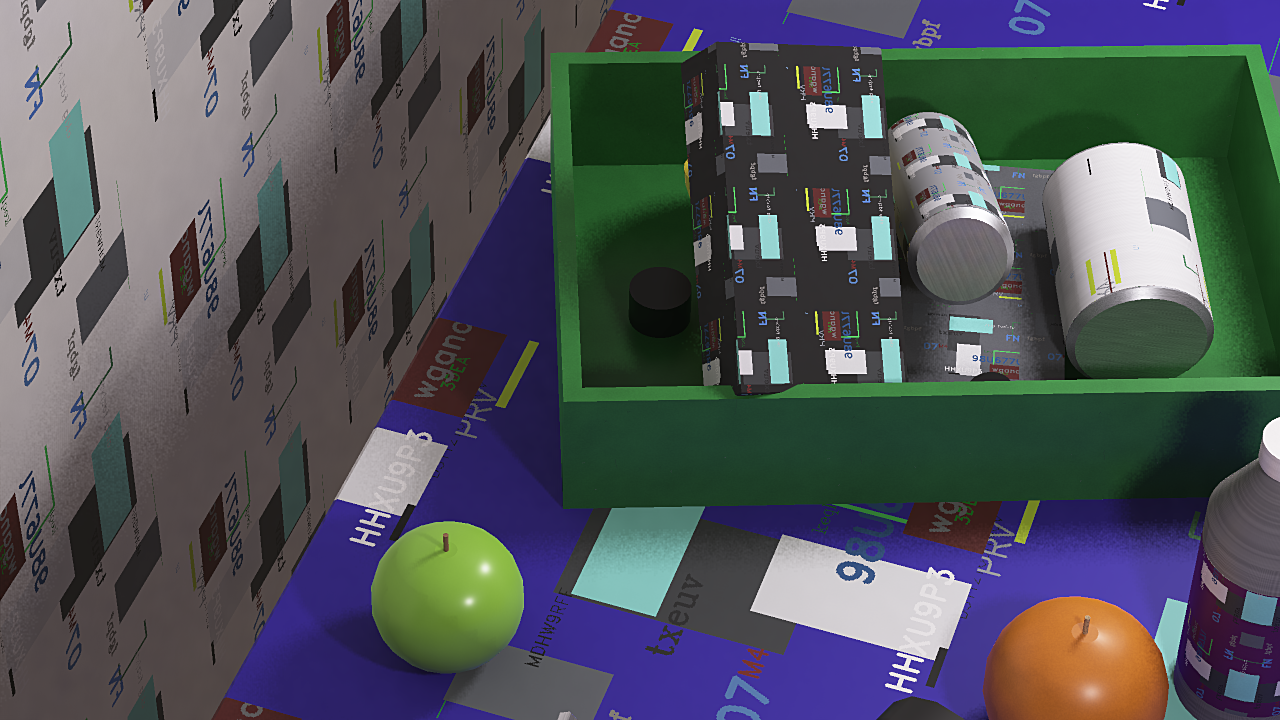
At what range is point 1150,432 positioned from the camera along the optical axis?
164.2 centimetres

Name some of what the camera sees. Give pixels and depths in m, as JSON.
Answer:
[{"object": "can", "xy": [946, 211], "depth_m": 1.653}]

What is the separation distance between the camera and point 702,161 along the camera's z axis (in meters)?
1.65

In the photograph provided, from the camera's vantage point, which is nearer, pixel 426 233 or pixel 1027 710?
pixel 1027 710

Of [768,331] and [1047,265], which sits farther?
[1047,265]

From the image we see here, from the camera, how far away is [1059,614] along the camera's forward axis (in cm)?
152.1

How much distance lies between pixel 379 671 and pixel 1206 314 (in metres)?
0.45

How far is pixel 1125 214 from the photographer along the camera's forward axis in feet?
5.56

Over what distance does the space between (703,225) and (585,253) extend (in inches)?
6.04

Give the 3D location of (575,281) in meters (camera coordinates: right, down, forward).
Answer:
(-0.032, -0.039, 1.670)

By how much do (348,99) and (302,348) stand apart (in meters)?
0.18

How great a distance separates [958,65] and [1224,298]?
187mm

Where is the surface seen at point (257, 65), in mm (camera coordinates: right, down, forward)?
(-239, -184, 2118)

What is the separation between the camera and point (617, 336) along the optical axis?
1746mm

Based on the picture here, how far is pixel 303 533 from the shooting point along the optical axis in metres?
2.44

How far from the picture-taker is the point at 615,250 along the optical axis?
5.879 ft

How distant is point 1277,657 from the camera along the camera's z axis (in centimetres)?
152.8

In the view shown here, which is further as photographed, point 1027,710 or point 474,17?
point 474,17
